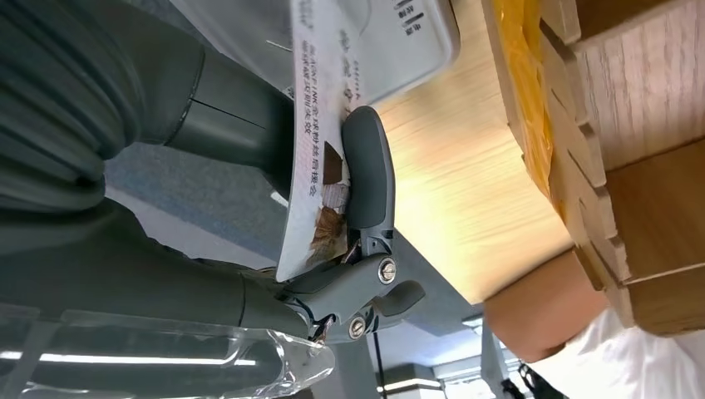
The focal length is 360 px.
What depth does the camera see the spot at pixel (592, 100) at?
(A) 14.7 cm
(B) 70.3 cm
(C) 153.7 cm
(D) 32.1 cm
A
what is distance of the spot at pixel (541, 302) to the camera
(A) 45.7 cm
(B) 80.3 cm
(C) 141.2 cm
A
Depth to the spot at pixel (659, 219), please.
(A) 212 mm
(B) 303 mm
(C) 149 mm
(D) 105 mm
C
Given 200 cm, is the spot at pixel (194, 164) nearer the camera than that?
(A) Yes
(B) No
A
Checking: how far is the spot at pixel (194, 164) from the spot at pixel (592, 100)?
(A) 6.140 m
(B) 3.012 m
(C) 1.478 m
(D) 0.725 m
C
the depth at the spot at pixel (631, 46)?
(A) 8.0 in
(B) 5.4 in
B
